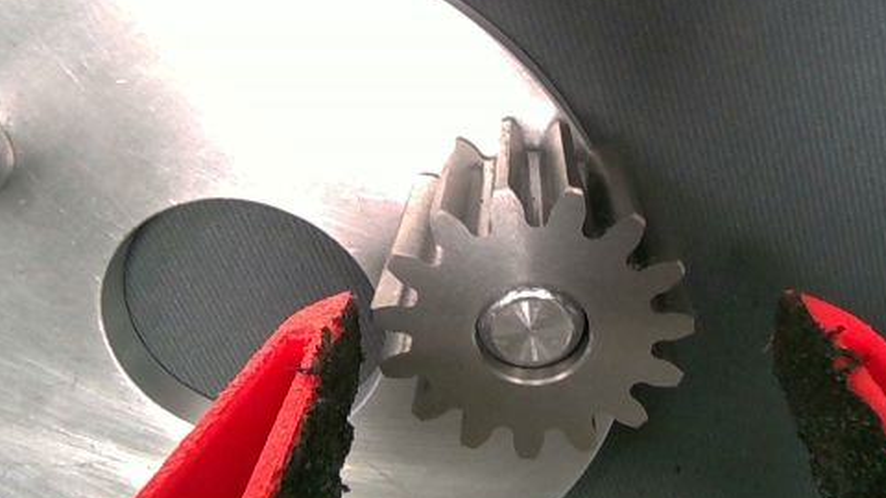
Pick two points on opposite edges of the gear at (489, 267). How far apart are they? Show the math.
Actual span ≈ 4.2 cm
Edge pixels: (420, 183), (611, 416)
Span in the image = √((611 − 420)² + (416 − 183)²) = 301 px
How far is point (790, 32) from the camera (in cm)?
10.7
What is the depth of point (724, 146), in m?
0.11
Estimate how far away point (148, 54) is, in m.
0.10
